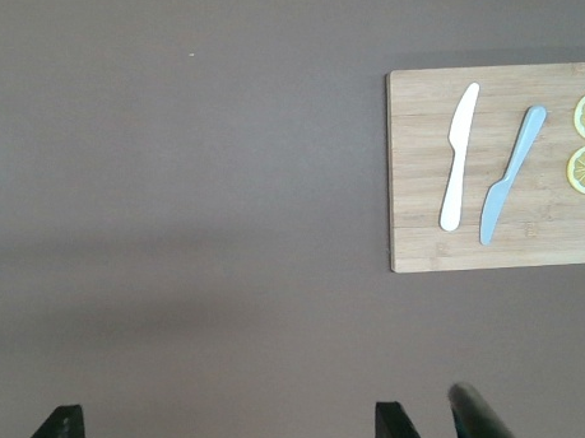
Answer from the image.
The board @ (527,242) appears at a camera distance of 23.7 inches.
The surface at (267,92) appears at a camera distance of 22.8 inches.
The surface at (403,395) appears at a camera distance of 24.4 inches.
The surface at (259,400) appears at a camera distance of 23.9 inches.
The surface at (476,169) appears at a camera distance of 23.2 inches.
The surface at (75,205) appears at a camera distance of 22.5 inches.
